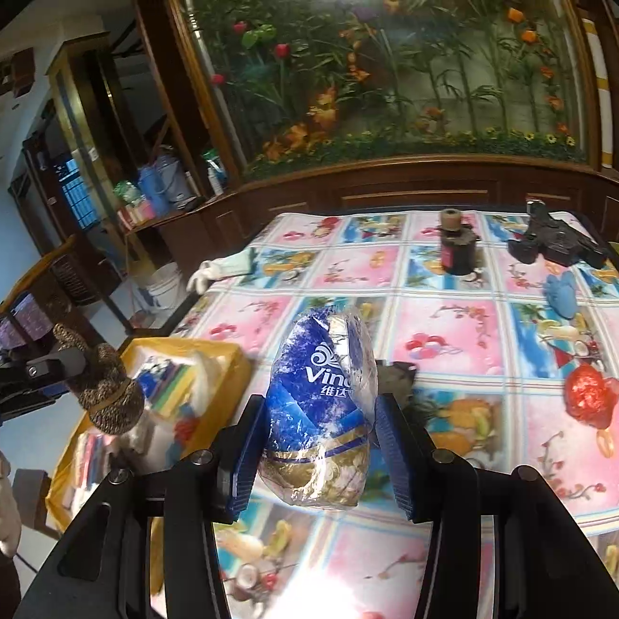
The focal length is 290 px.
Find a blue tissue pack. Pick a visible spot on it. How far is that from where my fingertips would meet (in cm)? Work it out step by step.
Where the fingertips would meet: at (324, 407), depth: about 12.9 cm
Blue tissue pack: at (322, 410), depth: about 10.5 cm
Ahead = object depth - fingertip depth = 10.5 - 12.9 = -2.4 cm
Right of the fingertips: about -0.1 cm
Down from the fingertips: about -0.6 cm
Total distance = sqrt(ahead^2 + right^2 + down^2) = sqrt((-2.4)^2 + (-0.1)^2 + (-0.6)^2) = 2.5 cm
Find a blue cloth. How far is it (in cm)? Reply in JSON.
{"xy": [563, 293], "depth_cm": 26.7}
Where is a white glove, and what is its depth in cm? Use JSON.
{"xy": [217, 269], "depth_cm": 53.3}
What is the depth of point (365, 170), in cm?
114.4
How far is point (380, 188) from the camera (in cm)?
118.2
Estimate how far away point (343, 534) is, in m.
0.20
